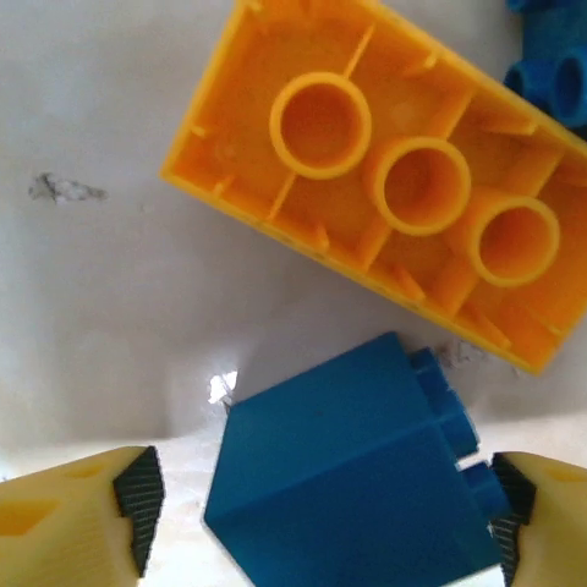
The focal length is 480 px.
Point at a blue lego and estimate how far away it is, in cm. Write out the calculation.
Location: (341, 488)
Opposite edges: (227, 549), (474, 433)
Apparent size = √((474 − 227)² + (549 − 433)²) = 273 px
Real size ≈ 4.2 cm
Depth = focal length × real size ÷ apparent size = 480 × 4.2 ÷ 273 = 7.4 cm
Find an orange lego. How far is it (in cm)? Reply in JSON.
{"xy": [338, 131], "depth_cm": 7.7}
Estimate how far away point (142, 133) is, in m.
0.08
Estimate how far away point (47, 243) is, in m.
0.09
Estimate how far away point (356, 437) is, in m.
0.07
